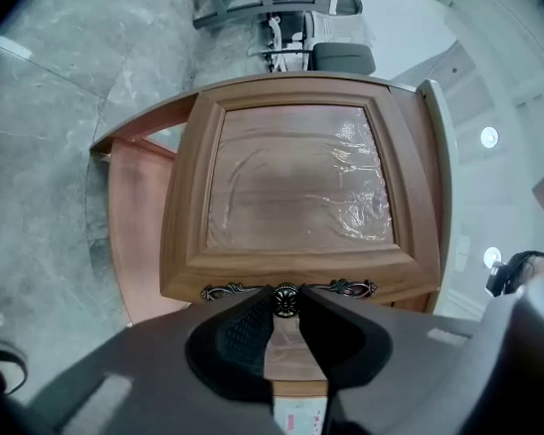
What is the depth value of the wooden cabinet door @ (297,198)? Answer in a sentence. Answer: The distance between the lens and the wooden cabinet door @ (297,198) is 13.2 centimeters.
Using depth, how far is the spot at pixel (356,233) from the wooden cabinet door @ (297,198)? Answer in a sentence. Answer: The direct distance between the spot at pixel (356,233) and the wooden cabinet door @ (297,198) works out to 6.2 centimeters.
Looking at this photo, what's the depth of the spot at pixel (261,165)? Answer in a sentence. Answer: The spot at pixel (261,165) sits 14.2 centimeters from the camera.
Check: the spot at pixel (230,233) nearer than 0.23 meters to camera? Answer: yes
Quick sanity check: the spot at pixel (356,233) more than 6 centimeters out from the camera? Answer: yes
